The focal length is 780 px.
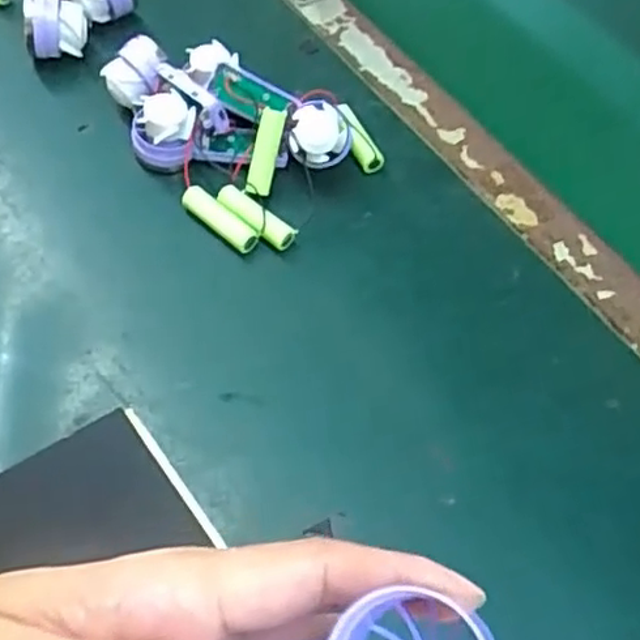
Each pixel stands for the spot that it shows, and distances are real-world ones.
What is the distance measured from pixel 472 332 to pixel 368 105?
18.3 centimetres

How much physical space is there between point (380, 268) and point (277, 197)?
0.078 metres

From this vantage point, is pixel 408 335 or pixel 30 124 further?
pixel 30 124

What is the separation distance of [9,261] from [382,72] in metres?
0.280

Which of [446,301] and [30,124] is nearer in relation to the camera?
[446,301]

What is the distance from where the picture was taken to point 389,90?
0.534 m

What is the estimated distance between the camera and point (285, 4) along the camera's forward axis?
0.565 metres

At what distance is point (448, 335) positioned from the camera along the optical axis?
43.0 cm

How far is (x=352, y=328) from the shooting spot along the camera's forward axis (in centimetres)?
42.4

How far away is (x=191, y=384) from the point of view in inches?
15.75

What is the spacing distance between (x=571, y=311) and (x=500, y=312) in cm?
4.2

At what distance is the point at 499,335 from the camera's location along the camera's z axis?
43.4 cm

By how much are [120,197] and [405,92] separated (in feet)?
0.679

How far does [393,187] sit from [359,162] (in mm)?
27

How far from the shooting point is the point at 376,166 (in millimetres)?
486

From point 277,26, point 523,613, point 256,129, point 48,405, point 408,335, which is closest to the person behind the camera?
point 523,613

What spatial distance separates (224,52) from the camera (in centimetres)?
49.5

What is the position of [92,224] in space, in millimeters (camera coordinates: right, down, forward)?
(-134, -57, 459)

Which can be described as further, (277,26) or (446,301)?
(277,26)

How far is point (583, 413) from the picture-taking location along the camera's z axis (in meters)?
0.408

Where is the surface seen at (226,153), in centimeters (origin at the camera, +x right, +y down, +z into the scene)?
(-5.8, -10.3, 47.7)

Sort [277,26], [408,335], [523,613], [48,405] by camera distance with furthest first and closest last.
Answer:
[277,26] → [408,335] → [48,405] → [523,613]

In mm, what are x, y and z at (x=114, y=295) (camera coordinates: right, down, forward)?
(-113, -13, 430)
